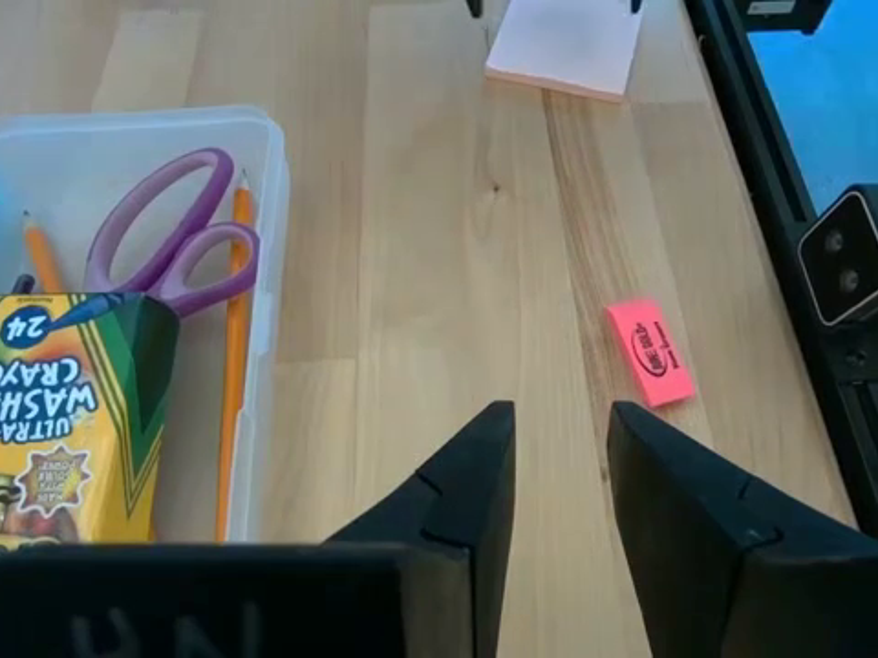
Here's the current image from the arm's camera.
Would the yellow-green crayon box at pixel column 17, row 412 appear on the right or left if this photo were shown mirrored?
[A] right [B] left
[A]
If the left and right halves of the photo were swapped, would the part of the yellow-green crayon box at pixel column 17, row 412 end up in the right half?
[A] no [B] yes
[B]
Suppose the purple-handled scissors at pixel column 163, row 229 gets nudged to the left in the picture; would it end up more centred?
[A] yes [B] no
[B]
